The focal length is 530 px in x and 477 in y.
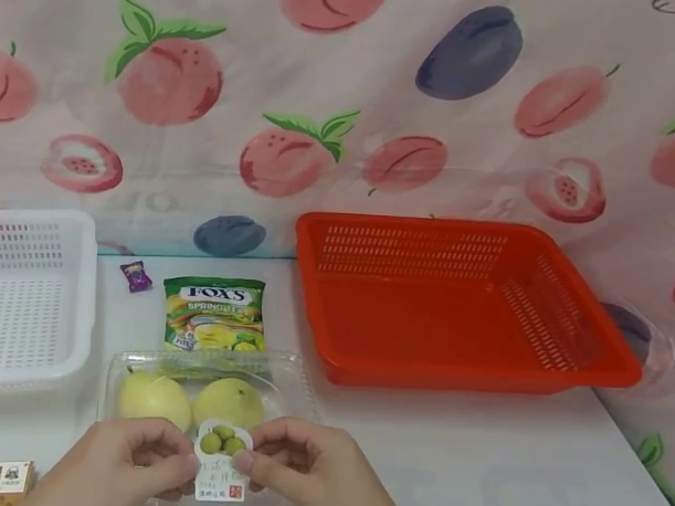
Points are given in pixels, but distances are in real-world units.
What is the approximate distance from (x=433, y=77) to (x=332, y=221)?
9.26 inches

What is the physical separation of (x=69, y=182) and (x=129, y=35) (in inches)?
8.85

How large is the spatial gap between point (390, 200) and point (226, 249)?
233 millimetres

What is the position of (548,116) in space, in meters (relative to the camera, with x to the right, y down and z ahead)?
(0.227, -0.170, 0.674)

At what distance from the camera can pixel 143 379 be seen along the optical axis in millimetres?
534

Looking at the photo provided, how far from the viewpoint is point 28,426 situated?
0.504m

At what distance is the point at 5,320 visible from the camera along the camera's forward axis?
1.933ft

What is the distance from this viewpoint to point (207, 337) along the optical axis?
62.6 centimetres

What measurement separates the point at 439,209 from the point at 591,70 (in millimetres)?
234

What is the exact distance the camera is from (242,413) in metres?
0.524

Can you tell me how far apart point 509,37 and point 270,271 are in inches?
16.54

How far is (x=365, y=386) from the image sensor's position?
0.678m

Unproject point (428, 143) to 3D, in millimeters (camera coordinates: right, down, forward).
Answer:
(102, -143, 671)

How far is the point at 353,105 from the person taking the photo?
1.972ft

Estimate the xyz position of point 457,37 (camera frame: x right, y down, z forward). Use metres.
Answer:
(0.112, -0.232, 0.560)

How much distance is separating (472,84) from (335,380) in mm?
401

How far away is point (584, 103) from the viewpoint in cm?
66.9

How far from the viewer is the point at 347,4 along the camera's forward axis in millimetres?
500
